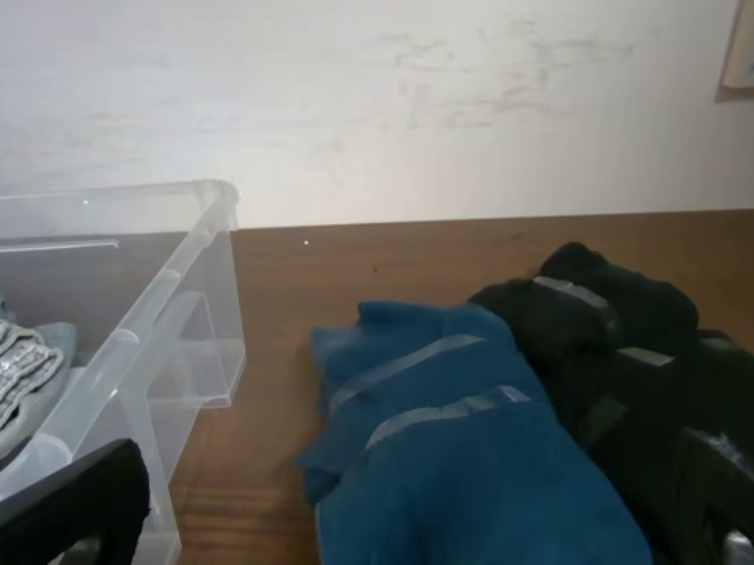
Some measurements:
**Question:** Distance from the jaw tips to the blue garment located at [453, 481] along the approach axis? No need to be exact.
**Answer:** ~77 millimetres

**Question:** by how far is the blue garment located at [453, 481] above or below the gripper axis in the wrist cam image
No need to be exact.
**Answer:** down: 83 millimetres

**Question:** Lateral shift needed to align the end effector with the blue garment located at [453, 481]? No need to be exact.
**Answer:** right: 25 millimetres

